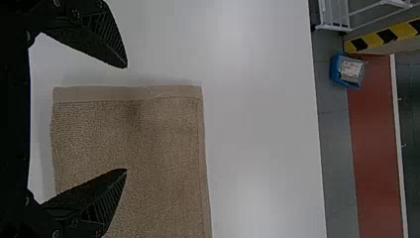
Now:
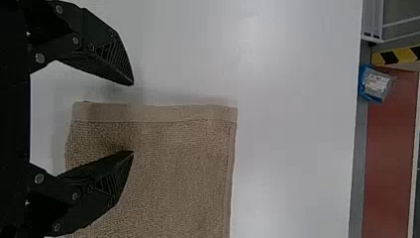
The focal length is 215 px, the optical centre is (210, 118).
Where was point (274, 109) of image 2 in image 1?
[237, 86]
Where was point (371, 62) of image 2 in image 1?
[344, 50]
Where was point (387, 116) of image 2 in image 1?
[366, 99]
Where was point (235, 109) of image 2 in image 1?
[199, 87]
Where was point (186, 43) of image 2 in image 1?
[148, 33]
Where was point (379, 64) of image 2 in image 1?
[352, 51]
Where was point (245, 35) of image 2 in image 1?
[201, 23]
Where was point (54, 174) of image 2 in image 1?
[42, 152]
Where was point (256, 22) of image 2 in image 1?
[209, 11]
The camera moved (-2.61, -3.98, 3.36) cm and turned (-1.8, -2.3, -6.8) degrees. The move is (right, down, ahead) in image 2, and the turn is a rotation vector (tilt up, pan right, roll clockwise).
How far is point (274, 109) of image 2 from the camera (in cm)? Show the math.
Same point in image 1: (237, 86)
Lens distortion: small
Corrected for the turn = (237, 86) rotated by (1.8, 2.3, 6.8) degrees = (250, 83)
Parallax in y = 83 - 109 = -26 px
Pixels from centre = 83 - 118 = -35 px
Depth = (focal length * move down - pixels from centre * move ahead) / parallax = (215 * (-3.98) - (-35) * 3.36) / (-26) = (-855.7 - (-117.6)) / (-26) = -738.1 / (-26) = 28.4 cm
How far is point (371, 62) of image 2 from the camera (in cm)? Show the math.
Same point in image 1: (344, 50)
Lens distortion: small
Corrected for the turn = (344, 50) rotated by (1.8, 2.3, 6.8) degrees = (366, 58)
Parallax in x = 366 - 371 = -5 px, too small to triangulate
Depth by eye ≈ 176.0 cm
